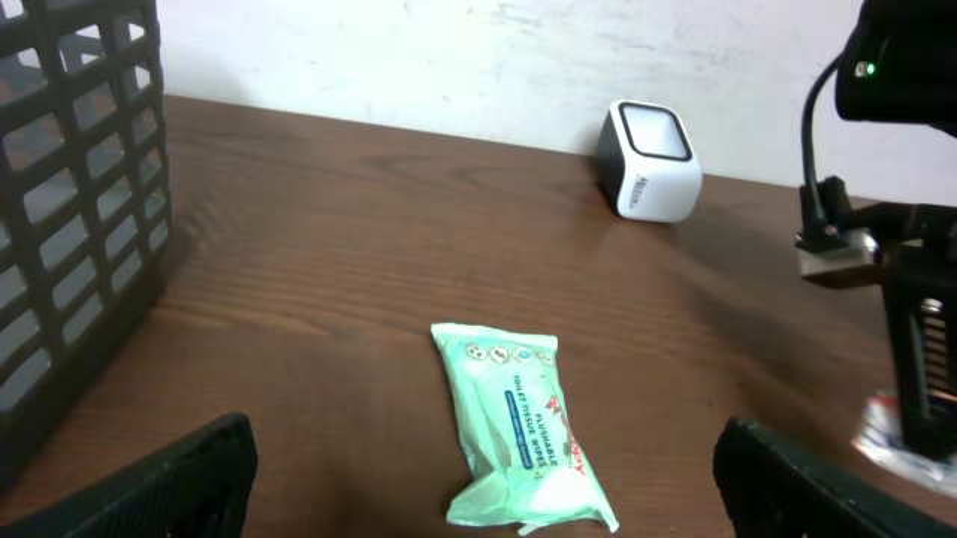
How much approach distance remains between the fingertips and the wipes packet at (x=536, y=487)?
3.6 in in the pointing direction.
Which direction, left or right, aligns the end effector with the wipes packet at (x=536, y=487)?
Confirmed: right.
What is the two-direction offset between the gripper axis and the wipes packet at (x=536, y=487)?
You'd move 1.0 in to the right and 4.8 in down.
